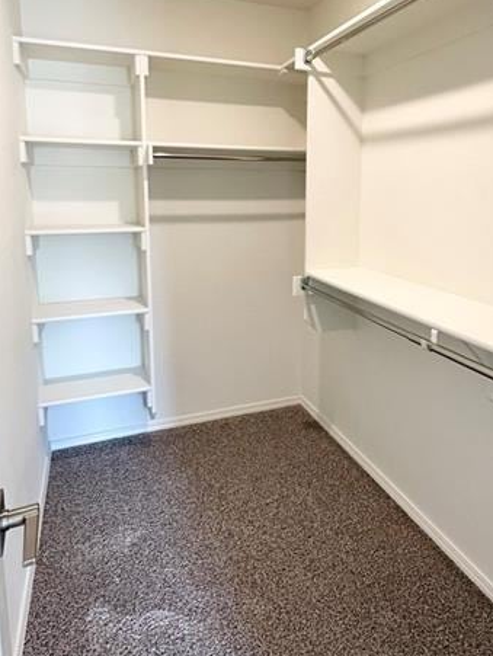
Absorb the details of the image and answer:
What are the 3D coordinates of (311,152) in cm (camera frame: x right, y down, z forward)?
(32, -86, 212)

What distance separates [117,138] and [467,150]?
5.76 ft

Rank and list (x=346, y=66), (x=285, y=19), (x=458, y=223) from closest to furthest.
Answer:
(x=458, y=223), (x=346, y=66), (x=285, y=19)

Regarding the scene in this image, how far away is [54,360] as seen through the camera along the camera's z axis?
2660 millimetres

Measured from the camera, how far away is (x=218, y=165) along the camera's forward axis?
8.40ft

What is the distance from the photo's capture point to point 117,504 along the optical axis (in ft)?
7.87

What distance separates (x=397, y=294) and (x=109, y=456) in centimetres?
184

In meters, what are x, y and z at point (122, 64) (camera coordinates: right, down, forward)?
(-0.65, -1.39, 2.26)

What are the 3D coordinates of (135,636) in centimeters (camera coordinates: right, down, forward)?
(-36, 98, 176)

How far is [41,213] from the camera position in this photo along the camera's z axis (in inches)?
94.2

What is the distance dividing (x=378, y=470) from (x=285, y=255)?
4.32ft

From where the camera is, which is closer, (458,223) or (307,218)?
(458,223)

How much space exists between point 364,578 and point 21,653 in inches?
46.5

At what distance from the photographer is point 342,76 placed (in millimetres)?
2036

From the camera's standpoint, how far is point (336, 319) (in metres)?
2.45

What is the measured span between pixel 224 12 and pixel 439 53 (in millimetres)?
1335

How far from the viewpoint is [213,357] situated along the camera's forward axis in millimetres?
2969

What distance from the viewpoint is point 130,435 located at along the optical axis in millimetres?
2934

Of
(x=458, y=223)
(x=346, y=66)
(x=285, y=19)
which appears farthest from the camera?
(x=285, y=19)

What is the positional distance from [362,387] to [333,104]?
1.46 metres

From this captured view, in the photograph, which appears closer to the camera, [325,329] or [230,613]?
[230,613]

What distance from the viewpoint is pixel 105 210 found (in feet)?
8.17

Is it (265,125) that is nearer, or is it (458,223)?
(458,223)
